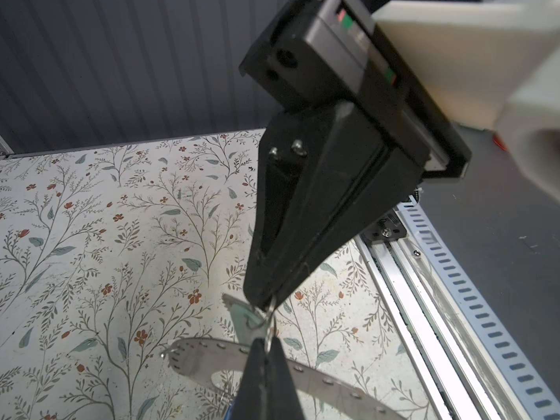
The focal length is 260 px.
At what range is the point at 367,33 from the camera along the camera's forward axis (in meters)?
0.09

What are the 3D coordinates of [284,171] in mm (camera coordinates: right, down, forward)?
(2, -18, 134)

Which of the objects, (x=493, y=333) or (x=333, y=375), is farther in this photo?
(x=493, y=333)

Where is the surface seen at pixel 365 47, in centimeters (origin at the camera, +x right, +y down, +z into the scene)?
(2.9, -5.1, 8.9)

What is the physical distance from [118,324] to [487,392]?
0.43 metres

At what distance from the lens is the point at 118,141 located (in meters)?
0.65

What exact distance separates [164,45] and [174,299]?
0.47 m

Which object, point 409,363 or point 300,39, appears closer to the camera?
point 300,39

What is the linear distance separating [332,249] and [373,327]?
0.28 meters

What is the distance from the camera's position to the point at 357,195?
0.10 meters

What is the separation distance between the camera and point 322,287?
0.38 metres

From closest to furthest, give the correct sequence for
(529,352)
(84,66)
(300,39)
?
(300,39) → (529,352) → (84,66)

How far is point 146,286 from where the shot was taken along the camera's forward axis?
1.205 feet

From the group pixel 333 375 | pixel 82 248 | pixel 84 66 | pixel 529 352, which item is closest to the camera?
pixel 333 375

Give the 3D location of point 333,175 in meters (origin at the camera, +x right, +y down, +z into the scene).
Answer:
(0.019, -0.011, 0.096)

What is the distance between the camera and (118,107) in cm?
58.8

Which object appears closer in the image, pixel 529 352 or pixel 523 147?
pixel 523 147

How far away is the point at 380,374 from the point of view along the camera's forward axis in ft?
1.02

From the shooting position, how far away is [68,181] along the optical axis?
0.50 m

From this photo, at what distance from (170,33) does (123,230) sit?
37.5 centimetres

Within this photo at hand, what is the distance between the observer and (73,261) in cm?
38.8

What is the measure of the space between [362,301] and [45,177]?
0.62m

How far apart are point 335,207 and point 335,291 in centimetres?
29.8
